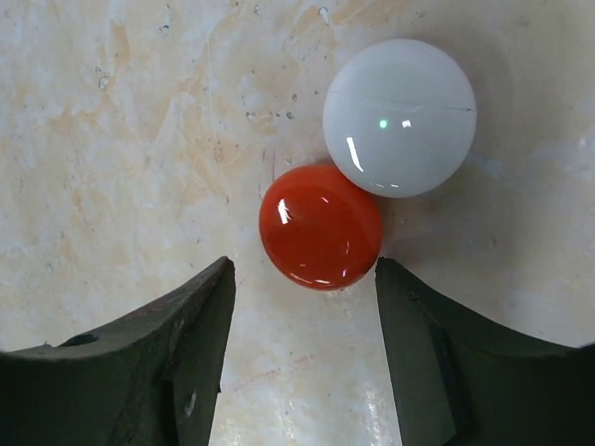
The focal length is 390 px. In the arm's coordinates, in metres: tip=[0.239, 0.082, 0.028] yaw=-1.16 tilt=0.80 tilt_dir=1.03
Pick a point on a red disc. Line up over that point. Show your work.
Red disc: pixel (319, 222)
Going straight down, the gripper lands at: (308, 263)
Error right in the image ≈ 0.008 m
Error up in the image ≈ 0.018 m
Image right, in the arm's axes = (cos(yaw), sin(yaw)) = (cos(-1.16), sin(-1.16)) = (0.399, -0.917)
Image up, in the arm's axes = (-sin(yaw), cos(yaw)) = (0.917, 0.399)
Move = error right × image right + error up × image up = 0.008 × (0.399, -0.917) + 0.018 × (0.917, 0.399) = (0.020, 0.000) m
Target = tip + move = (0.239, 0.082) + (0.020, 0.000) = (0.259, 0.082) m
Length of the move = √(0.020² + 0.000²) = 0.02000 m
Lined up before the move (within 0.02 m)? 0.02000 ≥ 0.02, so no
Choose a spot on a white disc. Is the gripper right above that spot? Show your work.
White disc: pixel (399, 112)
Going straight down, the gripper lands at: (308, 263)
Error right in the image ≈ 0.034 m
Error up in the image ≈ 0.056 m
Image right, in the arm's axes = (cos(yaw), sin(yaw)) = (cos(-1.16), sin(-1.16)) = (0.399, -0.917)
Image up, in the arm's axes = (-sin(yaw), cos(yaw)) = (0.917, 0.399)
Move = error right × image right + error up × image up = 0.034 × (0.399, -0.917) + 0.056 × (0.917, 0.399) = (0.065, -0.009) m
Target = tip + move = (0.239, 0.082) + (0.065, -0.009) = (0.304, 0.073) m
Length of the move = √(0.065² + (-0.009)²) = 0.066 m
Lined up (within 0.02 m)? 0.066 ≥ 0.02, so no
